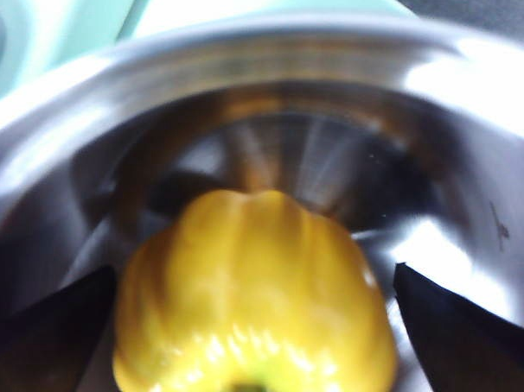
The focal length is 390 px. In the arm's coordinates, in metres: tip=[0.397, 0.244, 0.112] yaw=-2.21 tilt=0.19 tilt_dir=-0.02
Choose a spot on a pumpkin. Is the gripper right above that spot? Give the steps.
Pumpkin: at (256, 297)
Where the gripper would land: (257, 276)
Gap right in the picture ≈ 0.002 m
Gap up in the picture ≈ 0.008 m, ignoring height (the point only appears below the landing spot because of the viewpoint)
Picture right, in the arm's axes = (cos(yaw), sin(yaw)) = (cos(-2.21), sin(-2.21)) = (-0.597, -0.803)
Picture up, in the arm's axes = (-sin(yaw), cos(yaw)) = (0.803, -0.597)
Move = gap right × picture right + gap up × picture up = 0.002 × (-0.597, -0.803) + 0.008 × (0.803, -0.597) = (0.005, -0.006) m
Target = tip + move = (0.397, 0.244) + (0.005, -0.006) = (0.402, 0.238) m
Length of the move = √(0.005² + (-0.006)²) = 0.008 m
Lined up (within 0.02 m)? 0.008 < 0.02, so yes
